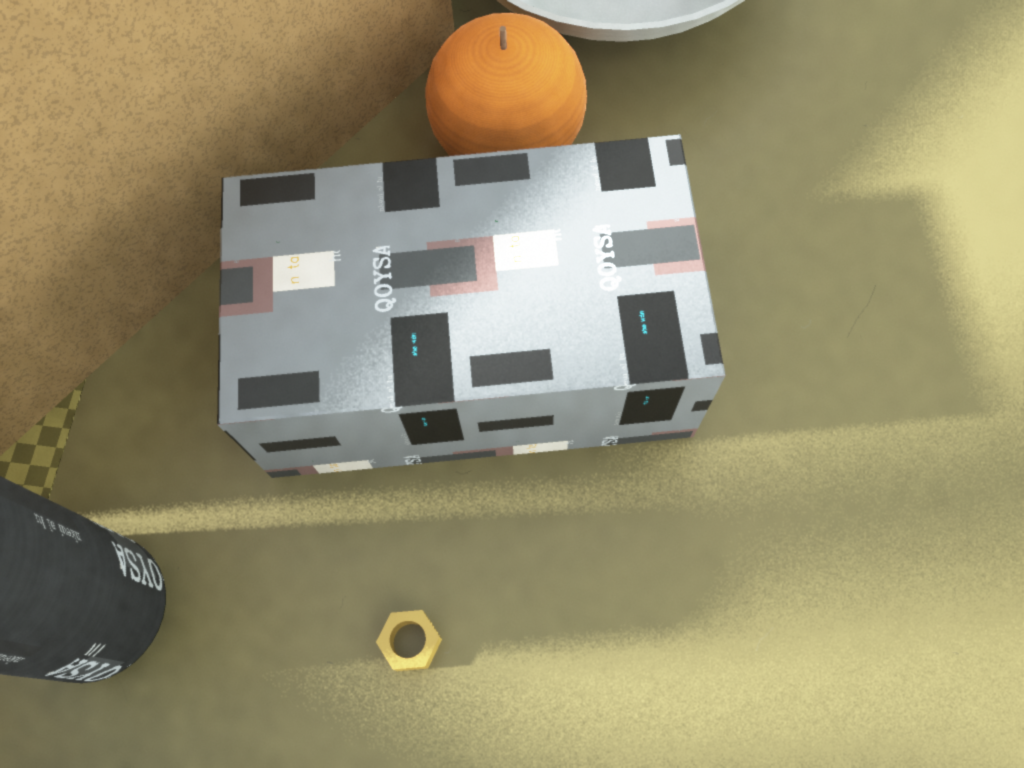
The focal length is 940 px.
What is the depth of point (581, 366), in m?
0.302
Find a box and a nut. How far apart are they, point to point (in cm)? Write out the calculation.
Box: at (464, 307), depth ≈ 31.0 cm
Nut: at (391, 631), depth ≈ 33.0 cm
Difference in the image plane ≈ 11.5 cm
Depth difference = 33.0 - 31.0 = 2.0 cm
Total distance = sqrt(difference in the image plane^2 + depth difference^2) = sqrt(11.5^2 + 2.0^2) = 11.7 cm
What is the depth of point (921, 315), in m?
0.378
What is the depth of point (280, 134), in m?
0.374
